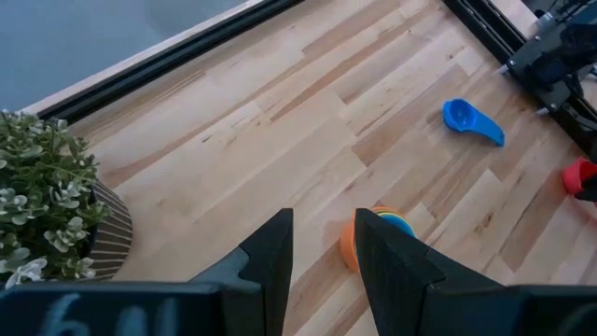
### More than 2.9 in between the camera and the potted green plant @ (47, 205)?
yes

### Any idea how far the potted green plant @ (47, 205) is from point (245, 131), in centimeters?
approximately 26.5 cm

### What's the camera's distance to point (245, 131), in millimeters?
approximately 411 mm

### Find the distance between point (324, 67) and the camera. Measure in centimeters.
approximately 47.2 cm

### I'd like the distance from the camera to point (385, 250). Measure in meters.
approximately 0.078 m

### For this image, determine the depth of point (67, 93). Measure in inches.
approximately 14.1 in

